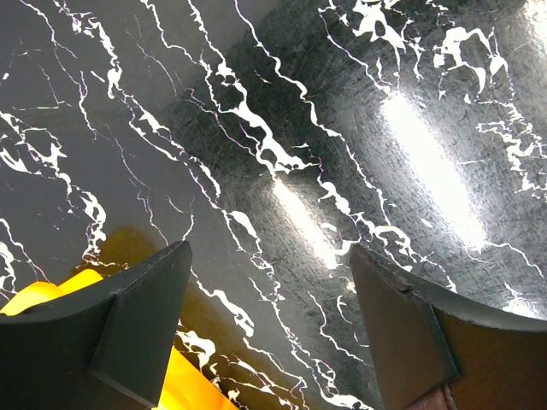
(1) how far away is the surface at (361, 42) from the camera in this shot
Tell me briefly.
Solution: 20.7 cm.
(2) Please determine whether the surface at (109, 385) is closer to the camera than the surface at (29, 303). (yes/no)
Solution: Yes
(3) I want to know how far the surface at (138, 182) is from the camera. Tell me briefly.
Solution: Roughly 25.7 cm from the viewpoint.
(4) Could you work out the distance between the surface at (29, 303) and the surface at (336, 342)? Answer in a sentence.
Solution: I get 23.1 cm.
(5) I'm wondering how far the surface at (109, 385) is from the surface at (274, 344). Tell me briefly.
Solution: approx 22.6 cm
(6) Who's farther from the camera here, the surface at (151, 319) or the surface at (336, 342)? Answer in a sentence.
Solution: The surface at (336, 342) lies farther out.
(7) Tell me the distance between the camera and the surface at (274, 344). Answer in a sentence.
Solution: The surface at (274, 344) sits about 28.9 cm away.
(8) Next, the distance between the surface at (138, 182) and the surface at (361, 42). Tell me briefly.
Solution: Roughly 18.7 cm in a straight line.
